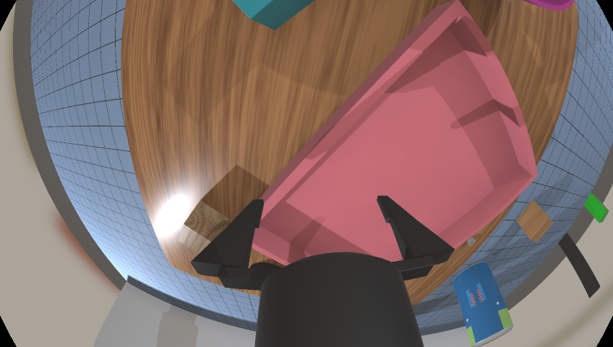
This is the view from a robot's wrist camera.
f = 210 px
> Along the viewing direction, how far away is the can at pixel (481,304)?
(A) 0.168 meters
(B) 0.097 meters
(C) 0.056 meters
(A) 0.168 meters
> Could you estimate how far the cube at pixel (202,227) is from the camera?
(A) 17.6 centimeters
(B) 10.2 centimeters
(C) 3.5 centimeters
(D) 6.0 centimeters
(A) 17.6 centimeters
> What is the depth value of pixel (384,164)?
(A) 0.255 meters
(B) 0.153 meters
(B) 0.153 meters
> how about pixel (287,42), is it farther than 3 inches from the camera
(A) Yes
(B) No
(A) Yes
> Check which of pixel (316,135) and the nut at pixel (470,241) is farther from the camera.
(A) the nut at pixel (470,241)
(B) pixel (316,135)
(A) the nut at pixel (470,241)
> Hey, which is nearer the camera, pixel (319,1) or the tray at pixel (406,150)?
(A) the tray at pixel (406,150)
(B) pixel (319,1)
(B) pixel (319,1)
